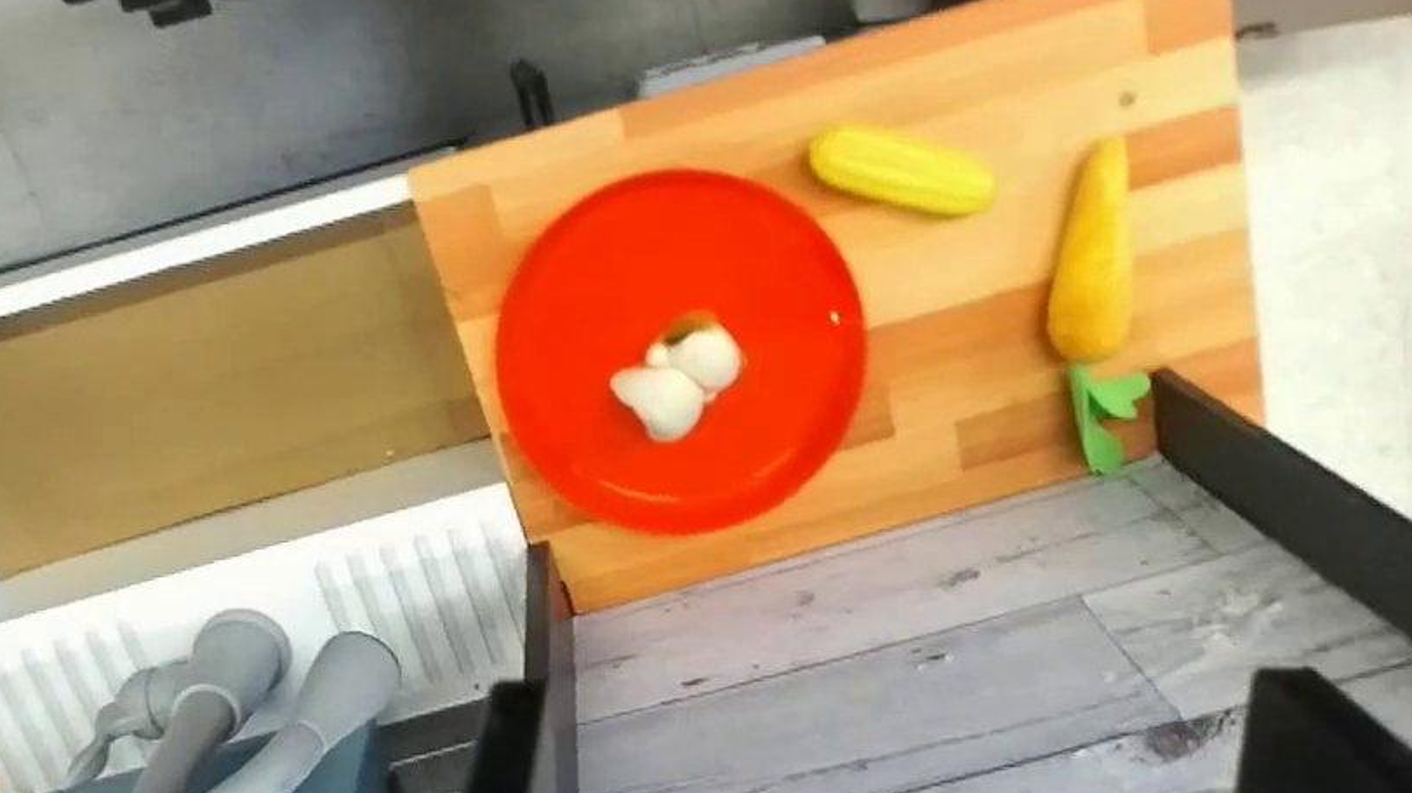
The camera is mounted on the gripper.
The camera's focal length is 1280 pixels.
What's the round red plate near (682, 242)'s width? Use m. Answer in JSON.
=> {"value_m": 0.18}
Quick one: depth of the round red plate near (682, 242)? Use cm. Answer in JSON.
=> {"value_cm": 59}
